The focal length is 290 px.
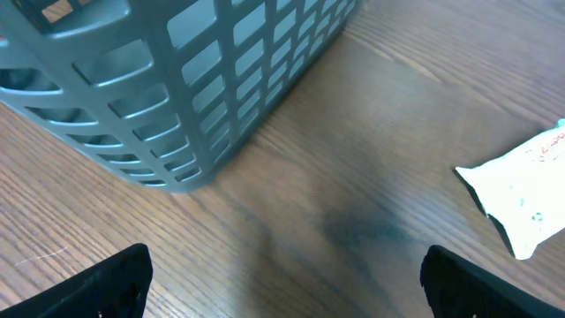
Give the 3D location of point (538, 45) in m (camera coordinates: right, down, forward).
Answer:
(0.322, -0.144, 0.359)

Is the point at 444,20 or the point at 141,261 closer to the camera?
the point at 141,261

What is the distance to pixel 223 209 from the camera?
9.74 inches

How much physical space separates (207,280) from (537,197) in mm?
274

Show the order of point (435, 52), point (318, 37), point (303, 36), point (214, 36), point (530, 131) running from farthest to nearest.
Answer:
point (435, 52) → point (530, 131) → point (318, 37) → point (303, 36) → point (214, 36)

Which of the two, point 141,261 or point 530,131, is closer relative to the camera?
point 141,261

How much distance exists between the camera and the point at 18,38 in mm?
82

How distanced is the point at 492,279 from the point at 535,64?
1.313ft

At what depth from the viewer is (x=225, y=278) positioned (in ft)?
0.730

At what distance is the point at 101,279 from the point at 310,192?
196 mm

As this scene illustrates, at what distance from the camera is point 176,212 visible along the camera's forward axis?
0.245 meters

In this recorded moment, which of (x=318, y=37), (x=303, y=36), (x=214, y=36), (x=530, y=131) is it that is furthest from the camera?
(x=530, y=131)

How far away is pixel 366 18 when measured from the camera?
14.73 inches

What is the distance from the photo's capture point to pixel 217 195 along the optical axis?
0.253 metres

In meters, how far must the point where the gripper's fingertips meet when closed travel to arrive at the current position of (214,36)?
0.099

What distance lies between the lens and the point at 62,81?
10.1 centimetres

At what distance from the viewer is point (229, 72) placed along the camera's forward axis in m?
0.159

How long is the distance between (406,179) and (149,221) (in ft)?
0.758

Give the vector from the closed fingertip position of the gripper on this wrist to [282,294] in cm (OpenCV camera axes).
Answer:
(0.0, 6.9, 12.3)

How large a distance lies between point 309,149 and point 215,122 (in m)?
0.118

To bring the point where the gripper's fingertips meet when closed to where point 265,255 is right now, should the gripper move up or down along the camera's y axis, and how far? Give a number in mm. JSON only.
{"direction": "down", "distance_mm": 44}

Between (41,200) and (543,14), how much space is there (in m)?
0.627

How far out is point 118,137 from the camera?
14.1 centimetres

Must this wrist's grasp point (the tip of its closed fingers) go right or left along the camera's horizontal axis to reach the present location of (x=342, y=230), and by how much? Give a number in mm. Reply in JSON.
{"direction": "right", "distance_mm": 50}

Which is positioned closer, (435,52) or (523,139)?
(523,139)

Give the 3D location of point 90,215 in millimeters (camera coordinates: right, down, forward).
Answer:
(-165, 47, 242)

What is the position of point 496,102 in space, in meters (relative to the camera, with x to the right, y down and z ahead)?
(0.233, -0.062, 0.312)
